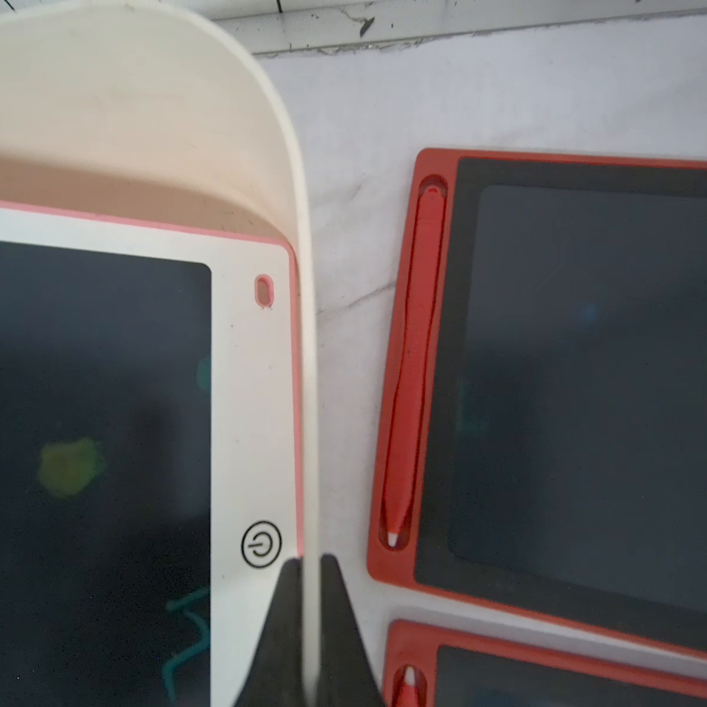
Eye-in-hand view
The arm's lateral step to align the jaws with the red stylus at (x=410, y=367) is 3.4 cm right.
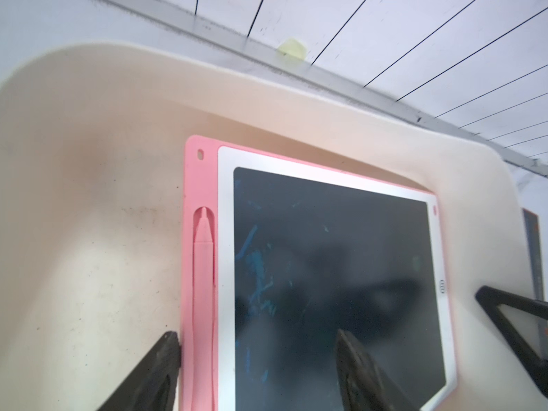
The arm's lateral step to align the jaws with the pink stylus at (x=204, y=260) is 2.1 cm left.
